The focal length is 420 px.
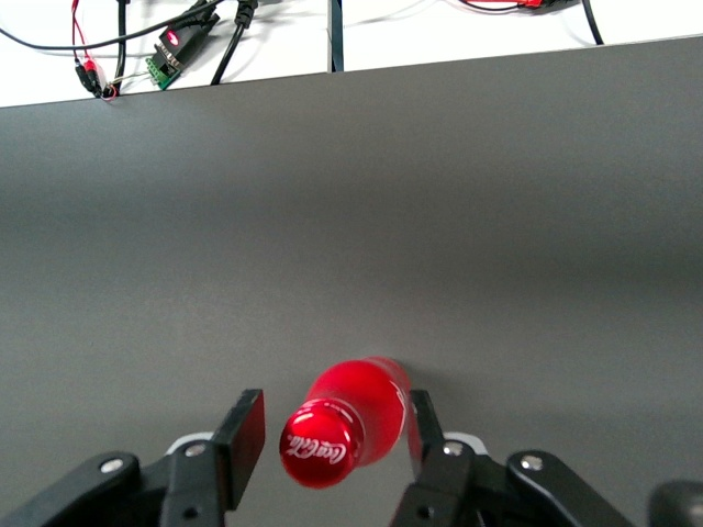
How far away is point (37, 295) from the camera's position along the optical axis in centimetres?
37.7

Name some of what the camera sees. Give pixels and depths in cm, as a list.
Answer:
- coke bottle (343, 425): 14.1 cm

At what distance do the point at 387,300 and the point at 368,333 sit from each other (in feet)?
0.097

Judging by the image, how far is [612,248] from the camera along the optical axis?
1.040 feet

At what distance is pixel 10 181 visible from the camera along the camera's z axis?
40.7 cm

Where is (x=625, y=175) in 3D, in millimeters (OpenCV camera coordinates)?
(209, -69, 327)

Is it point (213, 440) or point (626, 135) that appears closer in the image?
point (213, 440)

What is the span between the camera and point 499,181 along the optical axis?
1.114ft

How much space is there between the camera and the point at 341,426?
0.141m

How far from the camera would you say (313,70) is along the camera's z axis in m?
0.392

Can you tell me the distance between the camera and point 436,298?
0.328 meters

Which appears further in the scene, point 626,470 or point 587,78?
point 587,78

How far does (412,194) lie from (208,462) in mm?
277

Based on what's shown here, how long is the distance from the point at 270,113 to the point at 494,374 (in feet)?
0.955

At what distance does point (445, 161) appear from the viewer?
349 millimetres

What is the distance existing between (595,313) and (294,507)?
0.265m

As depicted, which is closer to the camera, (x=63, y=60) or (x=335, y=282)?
(x=335, y=282)

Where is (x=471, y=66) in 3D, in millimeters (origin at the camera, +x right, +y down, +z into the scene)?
(99, -171, 363)
